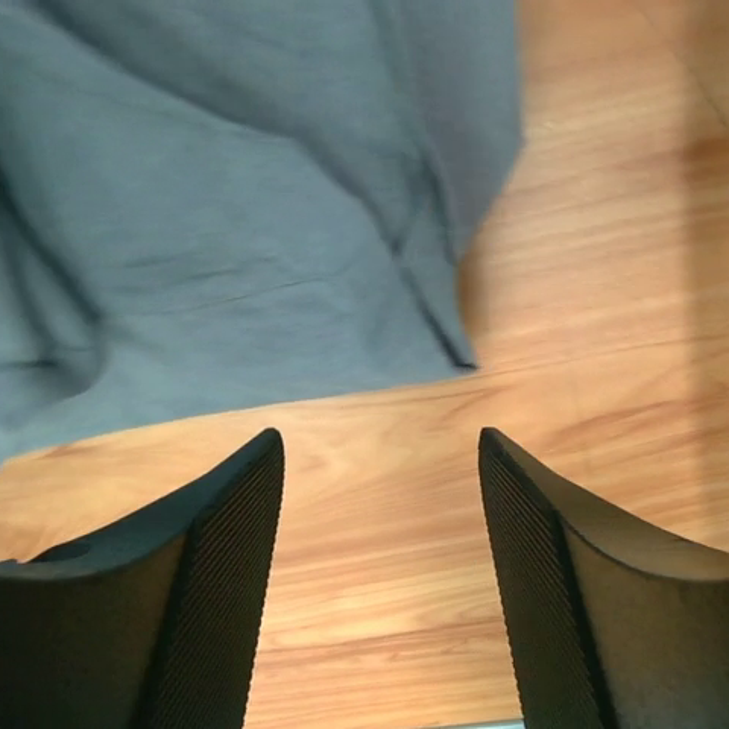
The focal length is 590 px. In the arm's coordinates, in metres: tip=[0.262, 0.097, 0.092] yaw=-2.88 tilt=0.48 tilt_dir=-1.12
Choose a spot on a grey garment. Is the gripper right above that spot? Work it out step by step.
Grey garment: at (184, 208)
Where the gripper would land: (400, 344)
Error right in the image ≈ -0.075 m
Error up in the image ≈ 0.047 m
Image right, in the arm's axes = (cos(yaw), sin(yaw)) = (cos(-2.88), sin(-2.88)) = (-0.966, -0.259)
Image up, in the arm's axes = (-sin(yaw), cos(yaw)) = (0.259, -0.966)
Move = error right × image right + error up × image up = -0.075 × (-0.966, -0.259) + 0.047 × (0.259, -0.966) = (0.085, -0.026) m
Target = tip + move = (0.262, 0.097) + (0.085, -0.026) = (0.347, 0.071) m
Length of the move = √(0.085² + (-0.026)²) = 0.089 m
Lined up (within 0.02 m)? 0.089 ≥ 0.02, so no
